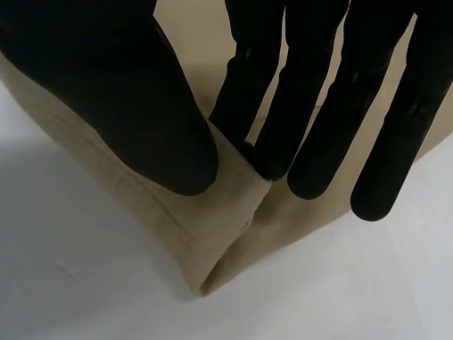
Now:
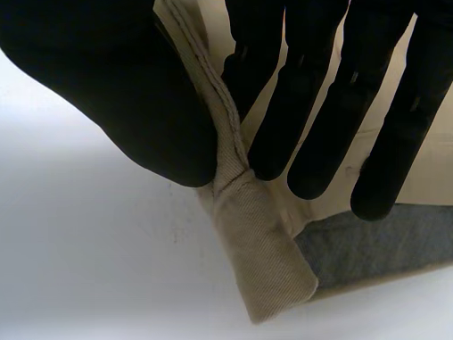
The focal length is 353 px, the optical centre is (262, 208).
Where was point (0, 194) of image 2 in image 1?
out of view
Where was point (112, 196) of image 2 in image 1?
out of view
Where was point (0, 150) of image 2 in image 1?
out of view
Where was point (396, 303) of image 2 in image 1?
[282, 334]
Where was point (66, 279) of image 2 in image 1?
out of view
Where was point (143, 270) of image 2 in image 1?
out of view
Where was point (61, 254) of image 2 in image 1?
out of view
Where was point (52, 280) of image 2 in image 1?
out of view
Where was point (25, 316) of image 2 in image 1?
out of view
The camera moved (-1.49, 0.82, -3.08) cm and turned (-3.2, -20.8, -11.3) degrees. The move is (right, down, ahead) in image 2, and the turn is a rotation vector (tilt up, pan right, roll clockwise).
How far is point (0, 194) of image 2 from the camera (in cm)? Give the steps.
Same point in image 1: out of view, so can't triangulate
Depth: about 17.9 cm
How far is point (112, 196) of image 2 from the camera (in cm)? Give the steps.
Same point in image 1: out of view, so can't triangulate
Depth: about 18.6 cm
